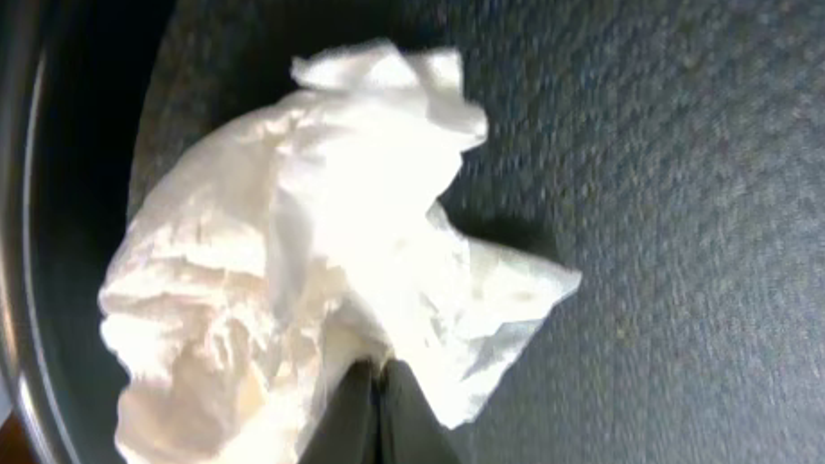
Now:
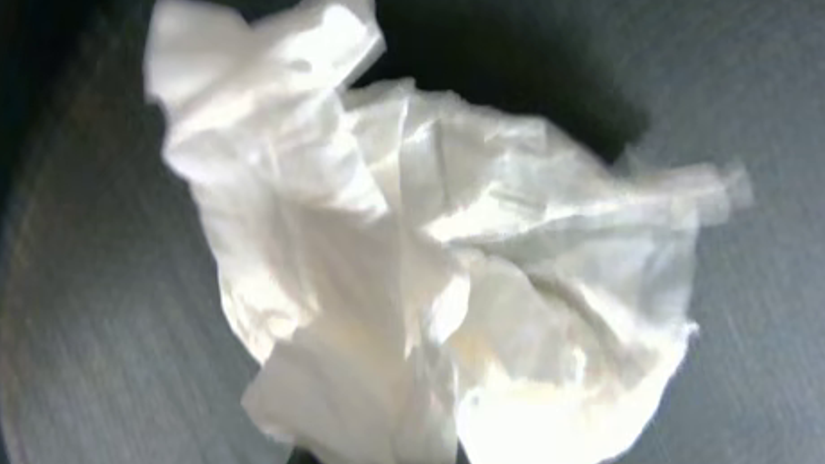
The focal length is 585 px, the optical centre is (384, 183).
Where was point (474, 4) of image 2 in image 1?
moved
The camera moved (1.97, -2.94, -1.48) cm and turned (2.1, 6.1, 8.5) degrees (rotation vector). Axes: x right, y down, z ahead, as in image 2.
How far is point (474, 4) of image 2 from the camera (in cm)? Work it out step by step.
Same point in image 1: it moved, so can't triangulate
Estimated depth ≈ 9.1 cm
